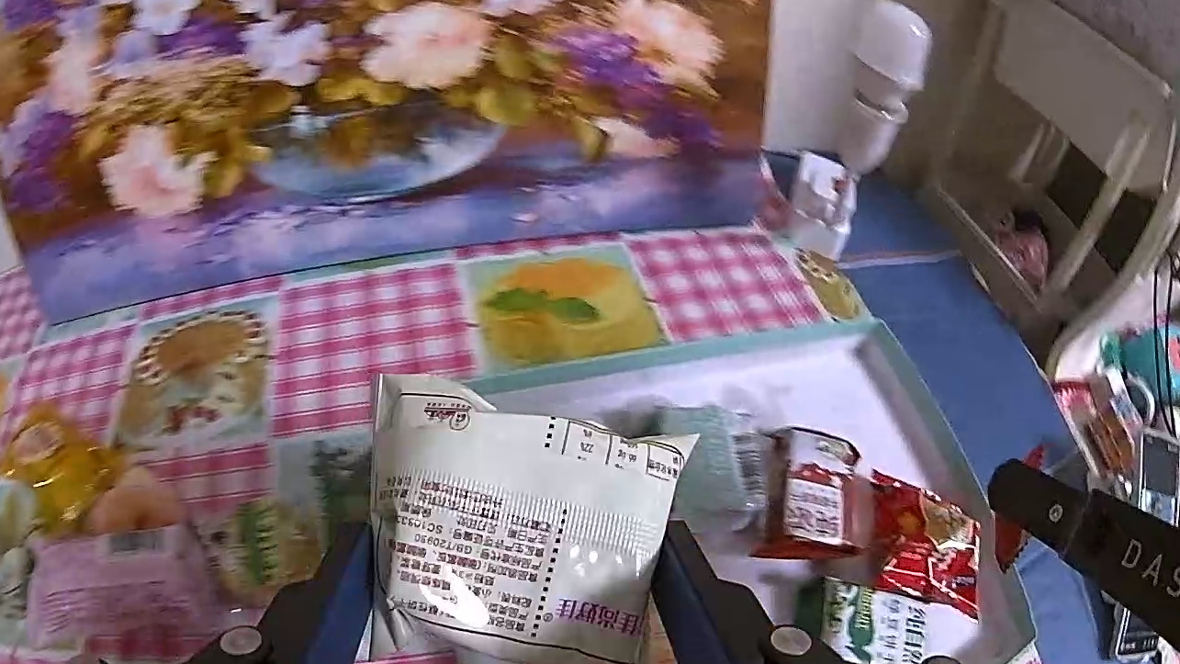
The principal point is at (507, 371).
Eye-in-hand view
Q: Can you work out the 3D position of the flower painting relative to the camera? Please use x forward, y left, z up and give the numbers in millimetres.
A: (272, 142, 230)
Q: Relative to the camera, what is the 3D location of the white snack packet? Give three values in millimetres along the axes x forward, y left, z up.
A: (107, -2, -28)
